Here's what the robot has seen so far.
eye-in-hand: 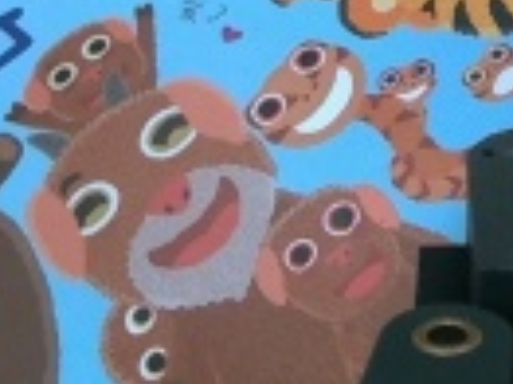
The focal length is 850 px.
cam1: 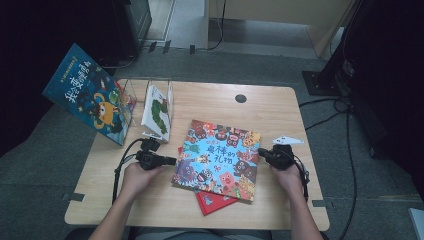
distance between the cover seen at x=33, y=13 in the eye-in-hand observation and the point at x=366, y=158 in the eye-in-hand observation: 0.070 m
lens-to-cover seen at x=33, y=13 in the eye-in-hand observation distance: 0.153 m
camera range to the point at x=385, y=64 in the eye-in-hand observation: 0.126 m
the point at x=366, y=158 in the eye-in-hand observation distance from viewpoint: 0.112 m
